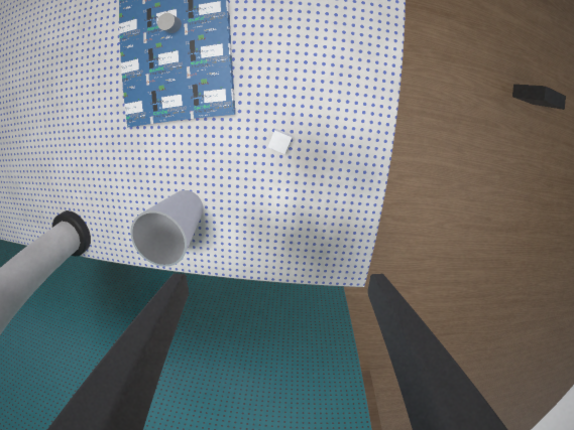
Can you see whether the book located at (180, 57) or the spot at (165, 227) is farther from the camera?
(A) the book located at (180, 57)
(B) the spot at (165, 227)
(B)
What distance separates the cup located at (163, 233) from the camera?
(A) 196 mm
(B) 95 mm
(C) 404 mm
(C)
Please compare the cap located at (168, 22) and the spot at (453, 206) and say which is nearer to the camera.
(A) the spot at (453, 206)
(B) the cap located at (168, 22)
(B)
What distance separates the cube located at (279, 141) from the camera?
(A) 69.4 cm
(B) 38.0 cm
(B)
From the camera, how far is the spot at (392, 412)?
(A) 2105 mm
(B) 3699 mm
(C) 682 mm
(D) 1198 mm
(A)
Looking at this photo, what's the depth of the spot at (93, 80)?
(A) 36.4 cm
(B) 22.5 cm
(A)
